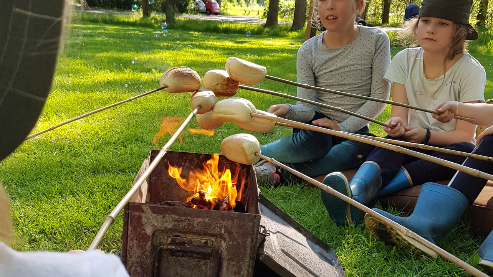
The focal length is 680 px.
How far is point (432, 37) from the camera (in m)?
1.670
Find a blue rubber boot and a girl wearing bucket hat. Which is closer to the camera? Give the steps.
Blue rubber boot: at (423, 217), depth ≈ 149.8 cm
Girl wearing bucket hat: at (420, 88), depth ≈ 174.4 cm
Compare the depths: 149.8 < 174.4
Closer to the camera: blue rubber boot
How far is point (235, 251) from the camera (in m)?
1.178
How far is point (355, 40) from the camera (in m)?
1.860
